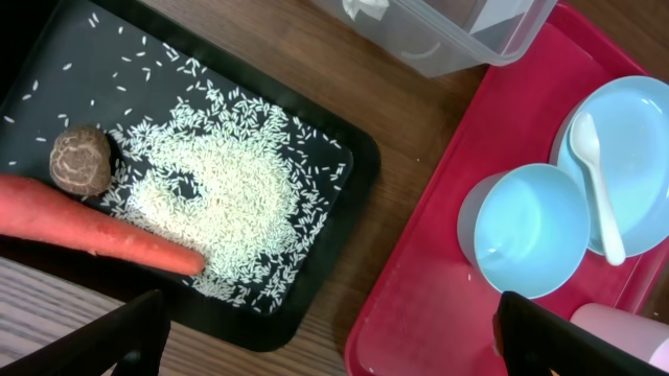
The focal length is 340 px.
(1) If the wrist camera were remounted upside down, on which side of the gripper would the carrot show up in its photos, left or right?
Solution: right
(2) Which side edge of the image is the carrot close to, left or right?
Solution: left
